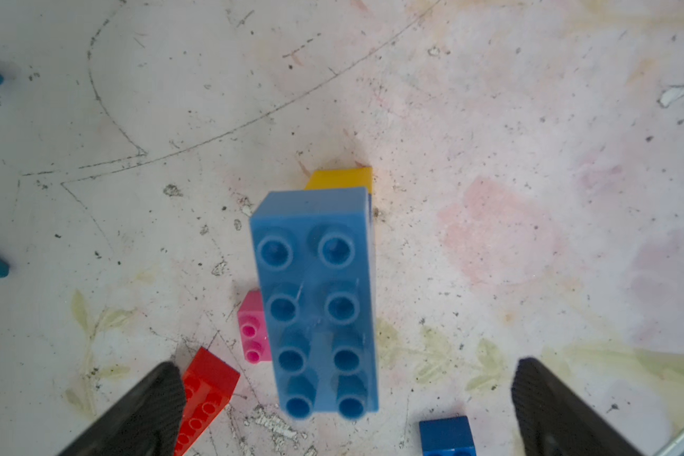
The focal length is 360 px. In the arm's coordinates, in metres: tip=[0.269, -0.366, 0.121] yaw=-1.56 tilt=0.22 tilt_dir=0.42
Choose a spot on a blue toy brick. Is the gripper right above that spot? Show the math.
Blue toy brick: pixel (314, 300)
Going straight down, the gripper lands at: (350, 366)
Offset right in the image ≈ -0.010 m
Offset up in the image ≈ 0.017 m
Image right, in the arm's axes = (cos(yaw), sin(yaw)) = (cos(-1.56), sin(-1.56)) = (0.011, -1.000)
Image up, in the arm's axes = (-sin(yaw), cos(yaw)) = (1.000, 0.011)
Move = offset right * image right + offset up * image up = -0.010 * (0.011, -1.000) + 0.017 * (1.000, 0.011) = (0.017, 0.010) m
Target = tip + move = (0.269, -0.366) + (0.017, 0.010) = (0.286, -0.356) m
Length of the move = sqrt(0.017^2 + 0.010^2) = 0.01972 m
Lined up (within 0.02 m)? 0.01972 < 0.02, so yes
